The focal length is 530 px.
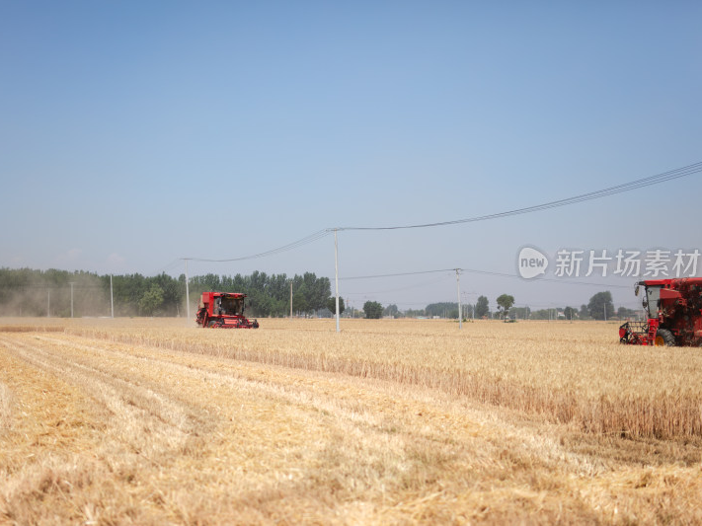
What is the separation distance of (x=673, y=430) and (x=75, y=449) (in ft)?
27.4

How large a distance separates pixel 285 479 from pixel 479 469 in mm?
2059

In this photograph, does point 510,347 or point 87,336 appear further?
point 87,336

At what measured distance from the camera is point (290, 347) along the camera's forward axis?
18202mm

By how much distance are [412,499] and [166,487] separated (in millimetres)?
2239

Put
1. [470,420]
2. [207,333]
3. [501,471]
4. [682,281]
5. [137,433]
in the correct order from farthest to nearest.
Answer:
[207,333] > [682,281] > [470,420] > [137,433] > [501,471]

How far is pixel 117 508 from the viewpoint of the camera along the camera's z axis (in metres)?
4.40

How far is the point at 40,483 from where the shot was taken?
495 cm

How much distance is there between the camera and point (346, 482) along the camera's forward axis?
198 inches

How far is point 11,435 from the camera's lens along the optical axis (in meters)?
6.70

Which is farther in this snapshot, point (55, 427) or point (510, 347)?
point (510, 347)

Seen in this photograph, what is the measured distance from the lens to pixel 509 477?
5.44 meters

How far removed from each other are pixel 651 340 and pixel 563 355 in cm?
946

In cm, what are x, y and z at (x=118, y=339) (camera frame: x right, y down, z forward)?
(-1258, 418, 2850)

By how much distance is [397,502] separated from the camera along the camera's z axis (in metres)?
4.60

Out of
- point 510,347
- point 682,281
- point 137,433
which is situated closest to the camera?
point 137,433

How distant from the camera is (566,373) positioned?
10.9m

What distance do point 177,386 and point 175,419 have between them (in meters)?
3.55

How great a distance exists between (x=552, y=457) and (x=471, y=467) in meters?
1.23

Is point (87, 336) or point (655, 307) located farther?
point (87, 336)

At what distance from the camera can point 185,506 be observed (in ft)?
14.3

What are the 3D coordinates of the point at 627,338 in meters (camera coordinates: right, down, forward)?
(12.27, 3.34, 23.75)

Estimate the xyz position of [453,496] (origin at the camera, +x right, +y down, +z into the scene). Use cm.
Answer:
(90, 206, 468)
